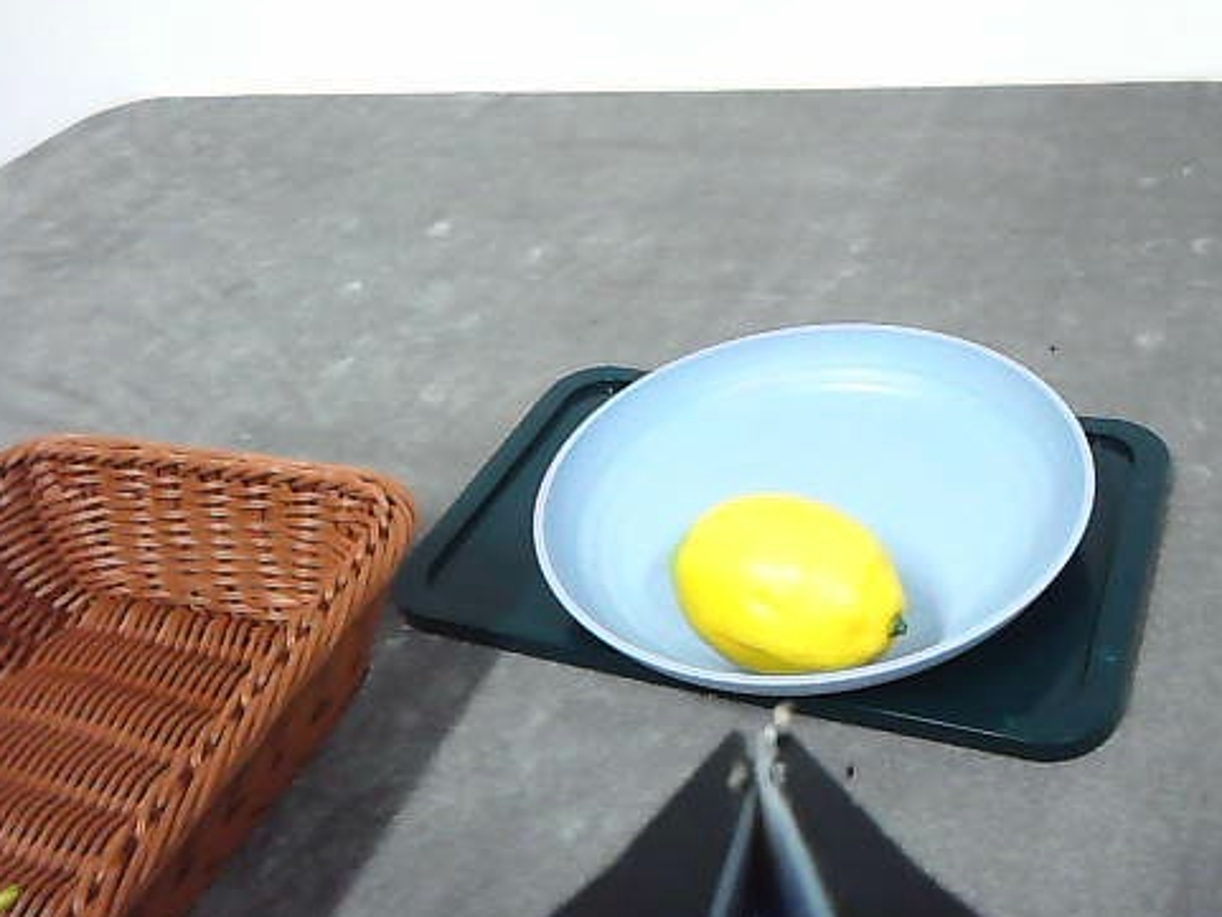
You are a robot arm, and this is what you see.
- gripper opening for the yellow lemon at (791, 582): 70 mm
- the flat black tray at (1083, 633) or the light-blue plate at (918, 430) nearer camera: The flat black tray
- the yellow lemon at (791, 582)/the brown wicker basket at (105, 621) farther from lens: The brown wicker basket
